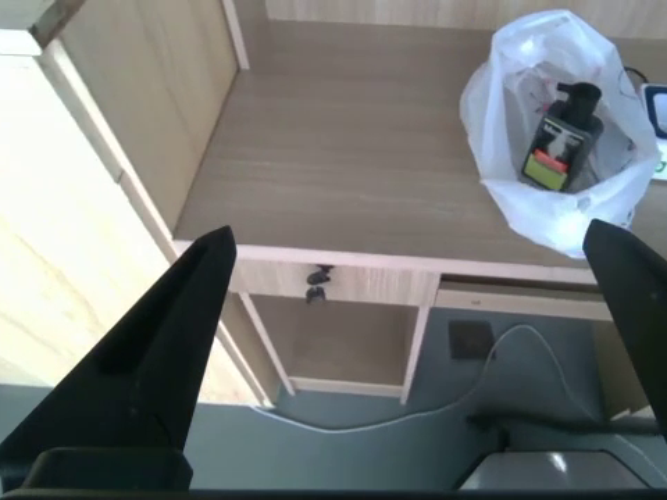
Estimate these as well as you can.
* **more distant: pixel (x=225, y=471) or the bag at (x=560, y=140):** Pixel (x=225, y=471).
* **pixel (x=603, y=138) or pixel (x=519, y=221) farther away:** Pixel (x=603, y=138).
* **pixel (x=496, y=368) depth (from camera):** 1110 millimetres.
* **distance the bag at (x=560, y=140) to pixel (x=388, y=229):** 211 millimetres.
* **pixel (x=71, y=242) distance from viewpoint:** 536 millimetres.
